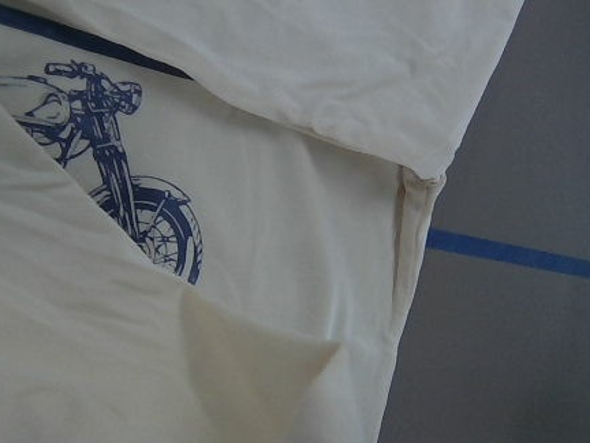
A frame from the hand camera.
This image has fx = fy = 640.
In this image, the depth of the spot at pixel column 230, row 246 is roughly 25.6 cm.
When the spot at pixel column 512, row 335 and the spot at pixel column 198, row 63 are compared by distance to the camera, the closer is the spot at pixel column 198, row 63.
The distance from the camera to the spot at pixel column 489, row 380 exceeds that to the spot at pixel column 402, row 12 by 4.6 cm.
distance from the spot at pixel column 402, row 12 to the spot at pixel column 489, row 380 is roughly 19.2 cm
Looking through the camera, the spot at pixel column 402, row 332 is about 30.2 cm away.
